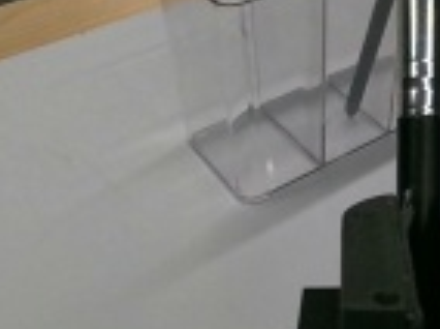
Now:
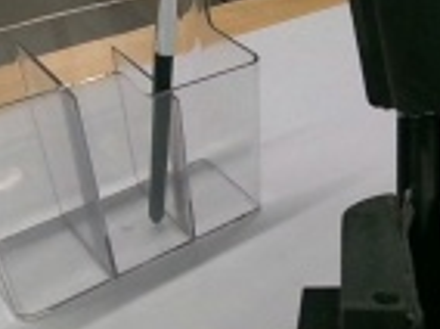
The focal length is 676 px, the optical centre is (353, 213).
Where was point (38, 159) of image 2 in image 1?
[285, 49]
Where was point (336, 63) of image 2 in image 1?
out of view
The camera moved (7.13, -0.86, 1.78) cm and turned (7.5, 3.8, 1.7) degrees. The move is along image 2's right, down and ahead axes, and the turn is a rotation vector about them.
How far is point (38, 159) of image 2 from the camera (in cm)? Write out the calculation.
In image 1: (285, 49)
Lens distortion: small
Corrected for the turn = (285, 49) rotated by (-7.5, -3.8, -1.7) degrees = (238, 142)
Parallax in x = 238 − 38 = 200 px
Pixels from centre = 238 − 353 = -115 px
Depth = (focal length × move right − pixels from centre × move ahead) / parallax = (676 × 7.13 − (-115) × 1.78) / 200 = (4819.88 − (-204.7)) / 200 = 5024.58 / 200 = 25.1 cm
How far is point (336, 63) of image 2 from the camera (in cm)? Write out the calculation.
In image 1: out of view, so can't triangulate
Depth ≈ 48.3 cm
